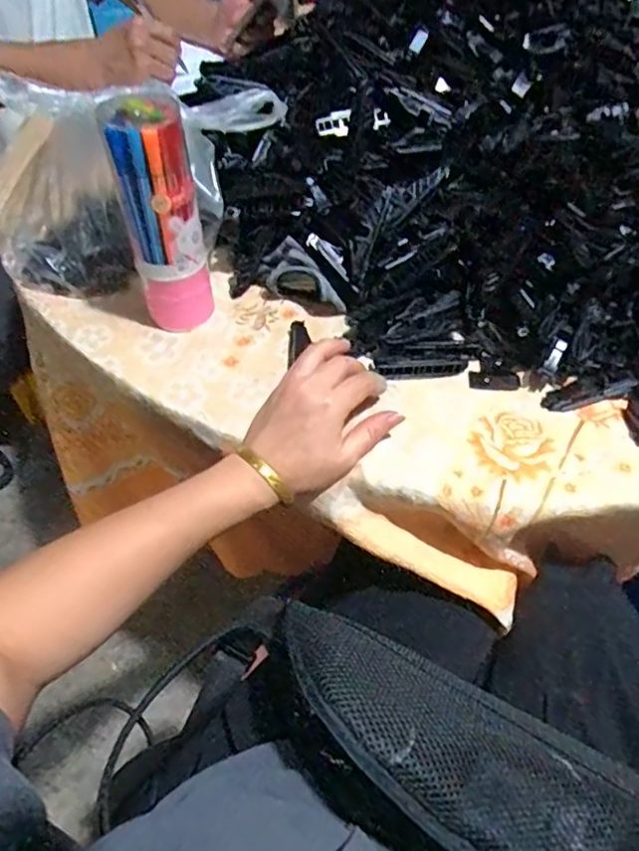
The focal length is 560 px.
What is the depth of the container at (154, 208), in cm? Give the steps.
Edges: (133, 91), (193, 330)
Actual span ≈ 19.8 cm
Span in the image = √((193 - 133)² + (330 - 91)²) = 246 px
Depth = focal length × actual span / span in the image = 560 × 19.8 / 246 = 45.1 cm
